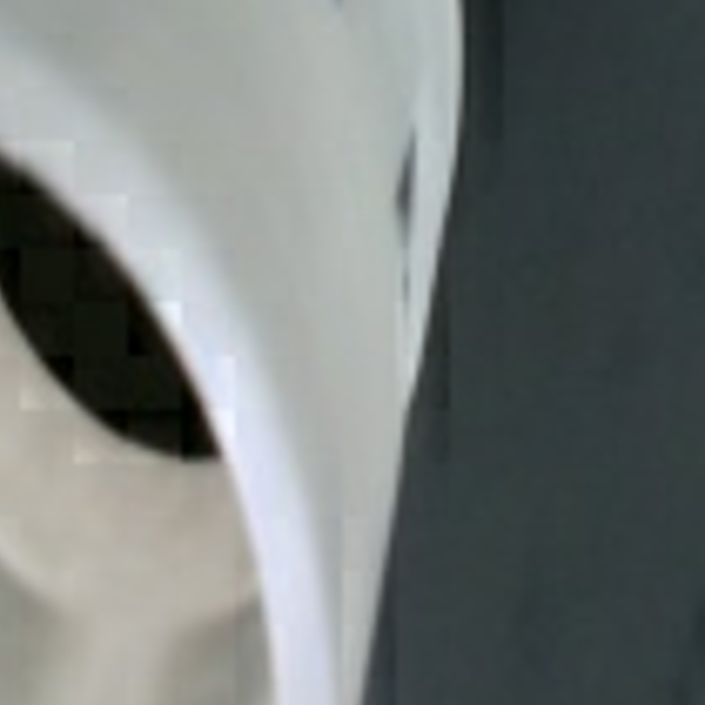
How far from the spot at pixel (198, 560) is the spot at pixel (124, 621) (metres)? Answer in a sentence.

They're about 0.015 m apart.

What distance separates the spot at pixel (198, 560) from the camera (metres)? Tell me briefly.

Maybe 0.159 m.

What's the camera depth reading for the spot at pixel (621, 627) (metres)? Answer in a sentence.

I'd say 0.187 m.

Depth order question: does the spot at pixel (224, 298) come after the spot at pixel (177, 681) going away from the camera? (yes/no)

No

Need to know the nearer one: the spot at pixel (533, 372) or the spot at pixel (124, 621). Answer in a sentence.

Pretty sure it's the spot at pixel (124, 621).

